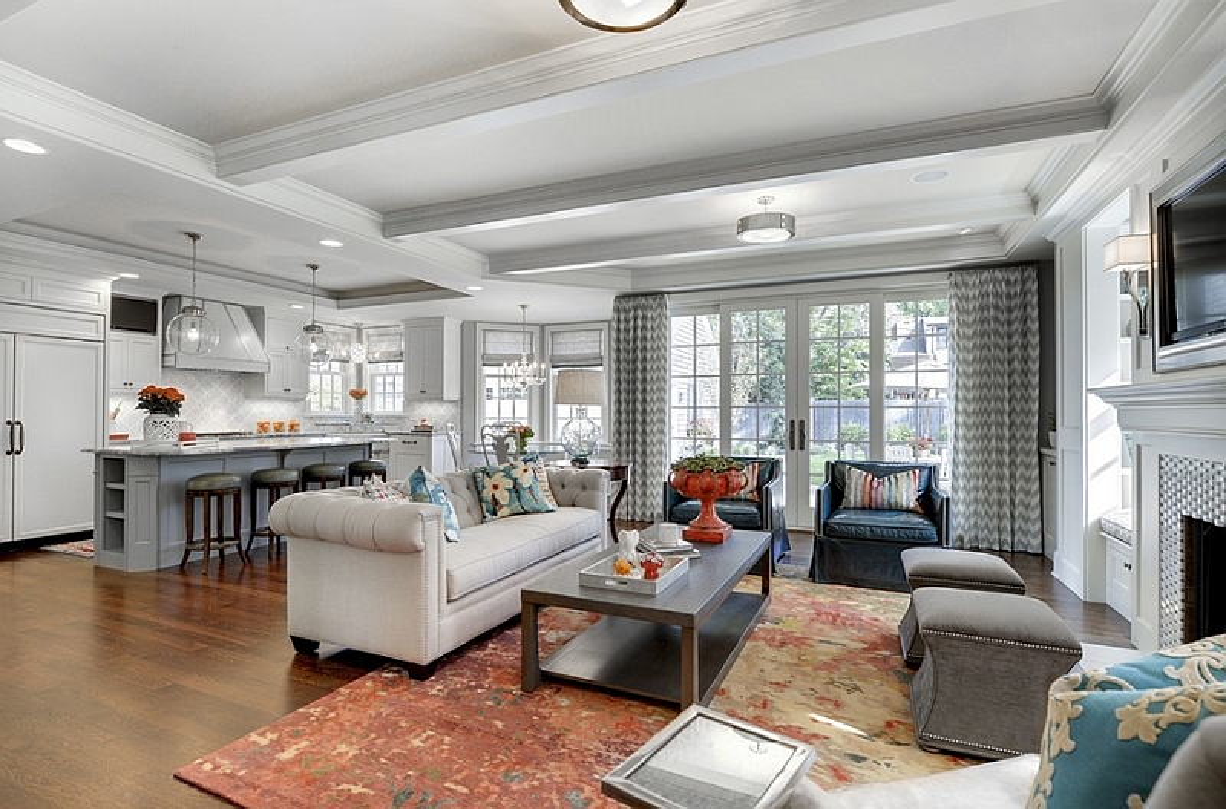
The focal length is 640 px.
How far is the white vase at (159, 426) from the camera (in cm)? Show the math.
Edges: (142, 430), (180, 430)
Actual size ≈ 32.1 cm
Apparent size = 180 - 142 = 38 px
Depth = focal length · actual size / apparent size = 640 · 32.1 / 38 = 540.6 cm
